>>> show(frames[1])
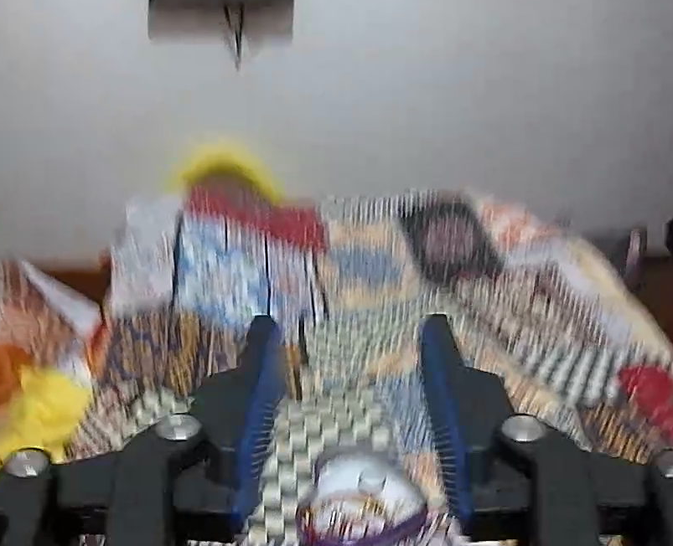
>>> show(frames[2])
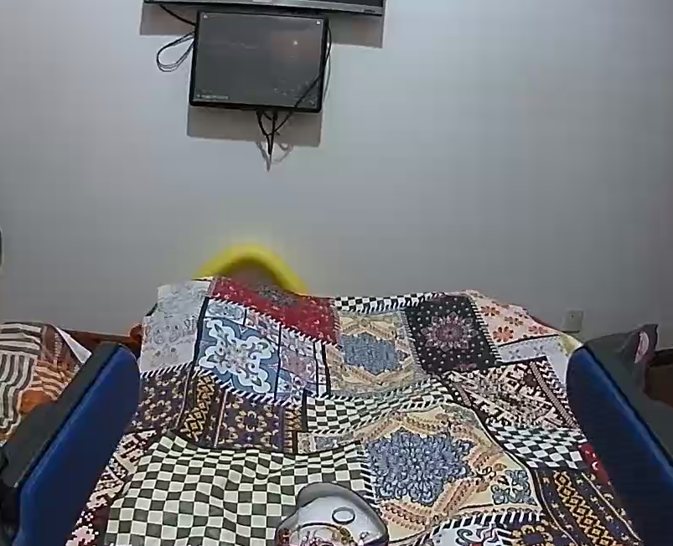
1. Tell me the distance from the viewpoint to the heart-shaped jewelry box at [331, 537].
Close to 0.431 meters.
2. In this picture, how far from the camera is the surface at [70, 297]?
Roughly 1.608 meters.
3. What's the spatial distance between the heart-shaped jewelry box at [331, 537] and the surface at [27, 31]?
About 1.685 meters.
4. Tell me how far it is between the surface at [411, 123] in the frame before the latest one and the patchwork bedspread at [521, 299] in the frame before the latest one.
~0.911 meters
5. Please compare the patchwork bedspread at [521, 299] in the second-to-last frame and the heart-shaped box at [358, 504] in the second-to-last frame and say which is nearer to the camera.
It's the heart-shaped box.
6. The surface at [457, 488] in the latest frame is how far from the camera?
Roughly 0.493 meters.
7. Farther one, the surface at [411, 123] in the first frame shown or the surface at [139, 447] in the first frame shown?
I'd go with the surface at [411, 123] in the first frame shown.
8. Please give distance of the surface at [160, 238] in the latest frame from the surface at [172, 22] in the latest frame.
Best guess: 0.685 meters.
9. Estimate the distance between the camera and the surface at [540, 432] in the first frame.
About 0.081 meters from the camera.
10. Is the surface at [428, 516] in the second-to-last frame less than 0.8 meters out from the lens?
Yes.
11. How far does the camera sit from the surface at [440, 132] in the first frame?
About 1.562 meters from the camera.
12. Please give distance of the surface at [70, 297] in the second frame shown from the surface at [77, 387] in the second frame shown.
About 1.738 meters.
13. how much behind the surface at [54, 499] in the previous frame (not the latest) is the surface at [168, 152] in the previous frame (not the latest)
Around 1.365 meters, I think.
